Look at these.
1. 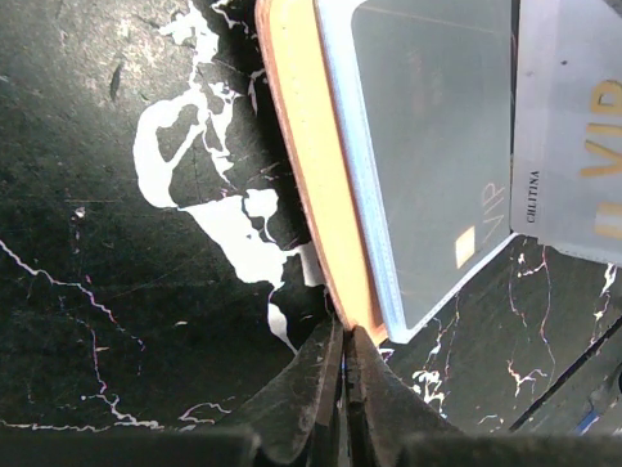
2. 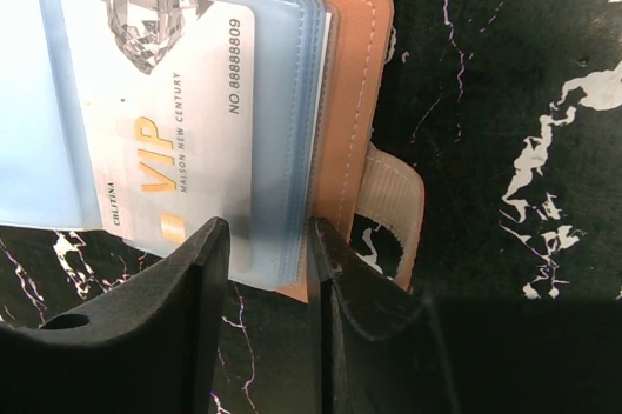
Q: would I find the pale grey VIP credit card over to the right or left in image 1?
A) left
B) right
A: B
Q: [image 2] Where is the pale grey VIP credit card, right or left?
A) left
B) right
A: A
